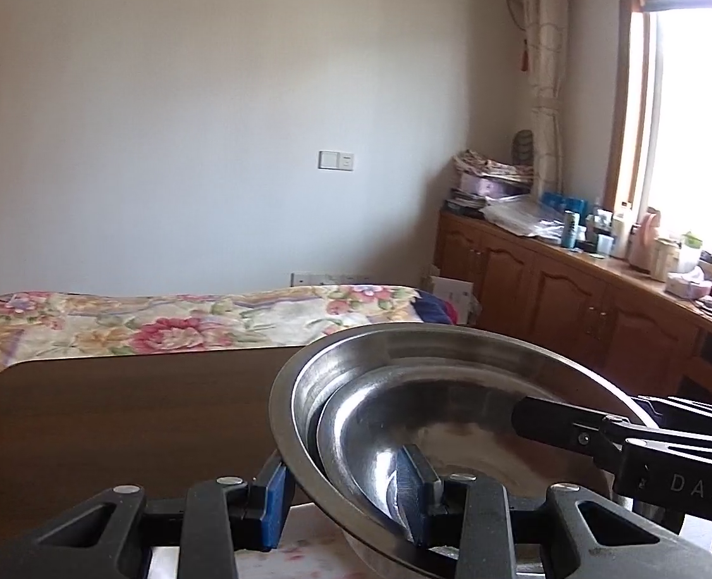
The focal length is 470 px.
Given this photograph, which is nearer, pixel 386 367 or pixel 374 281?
pixel 386 367

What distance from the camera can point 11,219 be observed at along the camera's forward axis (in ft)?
5.458

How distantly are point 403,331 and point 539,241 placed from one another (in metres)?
1.685

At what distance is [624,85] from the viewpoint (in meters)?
1.632

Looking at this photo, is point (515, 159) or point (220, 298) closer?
point (220, 298)

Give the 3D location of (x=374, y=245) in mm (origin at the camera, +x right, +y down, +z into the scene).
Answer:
(92, -220, 2340)

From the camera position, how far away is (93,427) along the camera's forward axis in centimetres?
34.3

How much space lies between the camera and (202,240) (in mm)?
2036

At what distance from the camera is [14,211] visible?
5.450 ft

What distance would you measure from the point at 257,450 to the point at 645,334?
1.307m

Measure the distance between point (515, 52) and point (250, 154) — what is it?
5.013ft

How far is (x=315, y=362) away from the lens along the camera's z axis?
184mm

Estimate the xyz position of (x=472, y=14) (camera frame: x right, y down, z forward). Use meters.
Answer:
(0.601, -1.454, 2.108)

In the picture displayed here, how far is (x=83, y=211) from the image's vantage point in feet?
5.883

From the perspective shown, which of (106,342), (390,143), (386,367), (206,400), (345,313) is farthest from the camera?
(390,143)

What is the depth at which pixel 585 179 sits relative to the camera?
191.3cm

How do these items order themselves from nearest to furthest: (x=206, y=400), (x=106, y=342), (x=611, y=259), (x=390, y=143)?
(x=206, y=400) → (x=106, y=342) → (x=611, y=259) → (x=390, y=143)

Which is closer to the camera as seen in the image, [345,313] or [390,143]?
[345,313]

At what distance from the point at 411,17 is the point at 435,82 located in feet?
1.177

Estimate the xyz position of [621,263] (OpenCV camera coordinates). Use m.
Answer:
(0.986, -0.123, 1.559)

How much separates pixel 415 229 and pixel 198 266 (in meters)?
1.084

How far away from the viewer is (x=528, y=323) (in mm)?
1773

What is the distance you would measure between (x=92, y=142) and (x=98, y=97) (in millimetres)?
196
